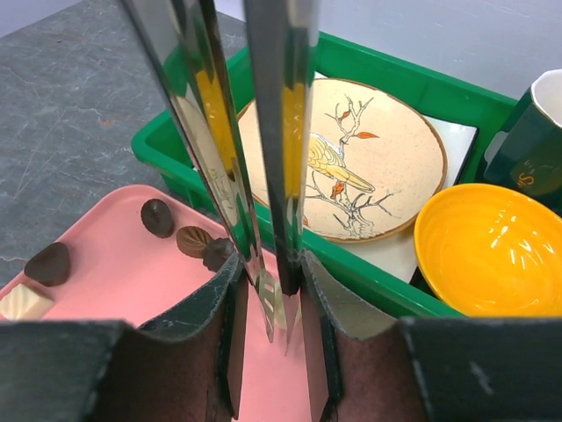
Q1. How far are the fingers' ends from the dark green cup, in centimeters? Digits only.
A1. 22.7

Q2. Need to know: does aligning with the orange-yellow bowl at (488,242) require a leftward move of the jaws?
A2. No

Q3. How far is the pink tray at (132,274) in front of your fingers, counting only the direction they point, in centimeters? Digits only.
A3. 6.2

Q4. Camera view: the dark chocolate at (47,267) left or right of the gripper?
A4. left

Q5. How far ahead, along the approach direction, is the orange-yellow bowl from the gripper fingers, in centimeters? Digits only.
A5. 7.4

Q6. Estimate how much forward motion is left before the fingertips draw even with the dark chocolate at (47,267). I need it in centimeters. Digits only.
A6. 5.7

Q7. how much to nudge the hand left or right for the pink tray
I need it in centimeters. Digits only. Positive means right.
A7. -11.8

